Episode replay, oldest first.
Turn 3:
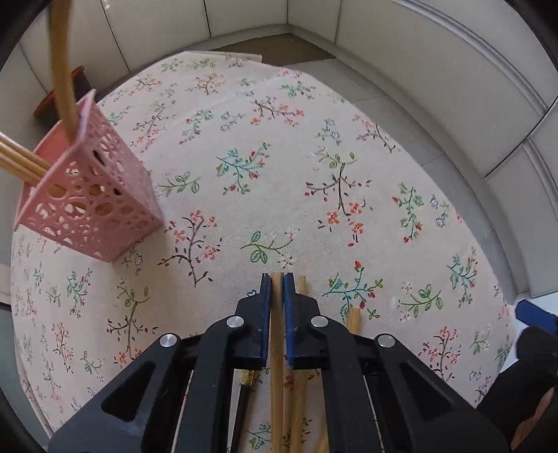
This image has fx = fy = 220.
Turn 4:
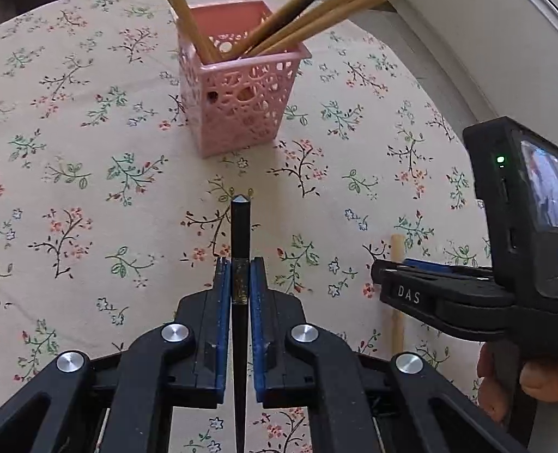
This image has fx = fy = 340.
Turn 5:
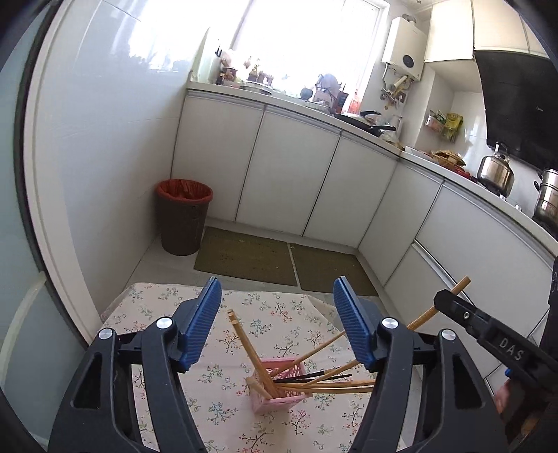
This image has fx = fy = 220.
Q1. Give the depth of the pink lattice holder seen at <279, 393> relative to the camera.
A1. 10.8 in

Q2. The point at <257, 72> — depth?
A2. 50.6 in

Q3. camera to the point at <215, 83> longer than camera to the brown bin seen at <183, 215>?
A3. yes

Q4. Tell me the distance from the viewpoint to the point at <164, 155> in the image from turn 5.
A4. 34.0 in

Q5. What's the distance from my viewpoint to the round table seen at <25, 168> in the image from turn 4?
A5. 8.8 in

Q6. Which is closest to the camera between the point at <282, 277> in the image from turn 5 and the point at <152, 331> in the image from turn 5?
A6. the point at <152, 331> in the image from turn 5

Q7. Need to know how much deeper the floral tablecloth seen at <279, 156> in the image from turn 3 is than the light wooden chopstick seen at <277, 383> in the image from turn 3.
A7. 2.6 in

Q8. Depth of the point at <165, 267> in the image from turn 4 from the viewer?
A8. 9.0 in

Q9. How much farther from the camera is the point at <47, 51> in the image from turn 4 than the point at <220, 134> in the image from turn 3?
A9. 3.2 in

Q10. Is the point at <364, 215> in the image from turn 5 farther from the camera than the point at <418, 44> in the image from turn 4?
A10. yes

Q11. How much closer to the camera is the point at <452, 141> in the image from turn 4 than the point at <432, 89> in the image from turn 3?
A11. 2.5 in

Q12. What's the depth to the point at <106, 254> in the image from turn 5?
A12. 20.1 in

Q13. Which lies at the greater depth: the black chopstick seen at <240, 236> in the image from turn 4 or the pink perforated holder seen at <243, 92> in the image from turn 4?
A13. the pink perforated holder

